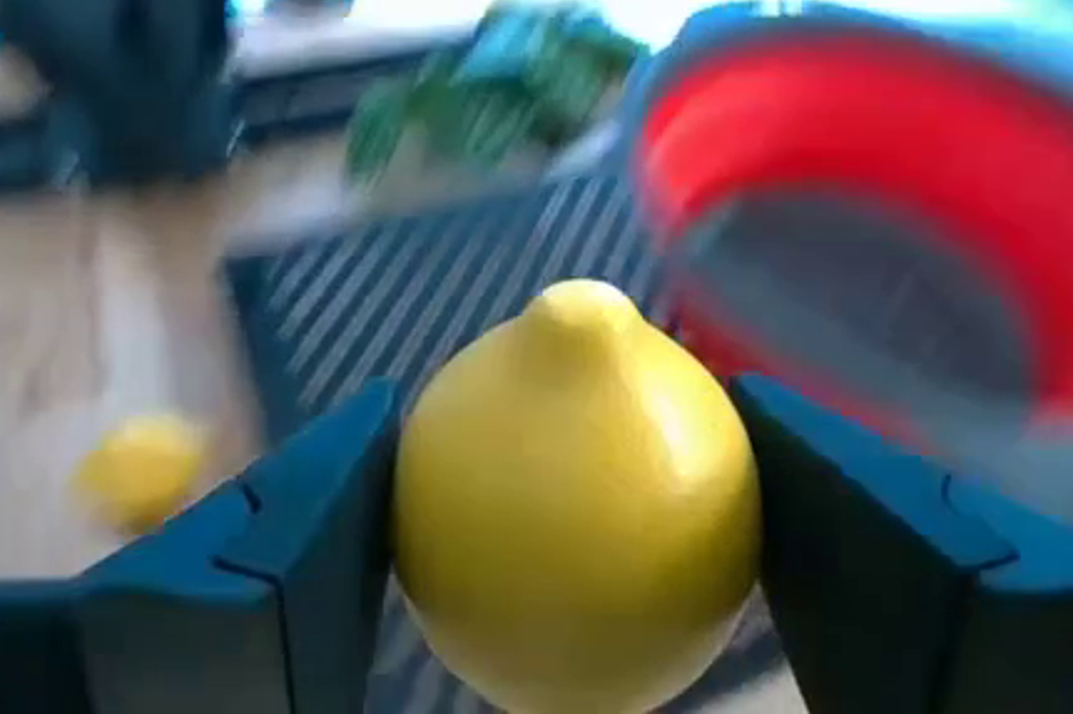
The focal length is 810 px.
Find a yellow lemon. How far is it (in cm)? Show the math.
Position in the image: (138, 476)
Endpoints: (103, 516), (187, 424)
Size in pixels = sqrt((187 - 103)^2 + (516 - 424)^2) = 125 px
Physical size ≈ 5.6 cm
Depth = focal length * physical size / size in pixels = 810 * 5.6 / 125 = 36.3 cm
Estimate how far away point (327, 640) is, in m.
0.071
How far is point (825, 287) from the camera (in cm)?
31.1
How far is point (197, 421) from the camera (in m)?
0.430
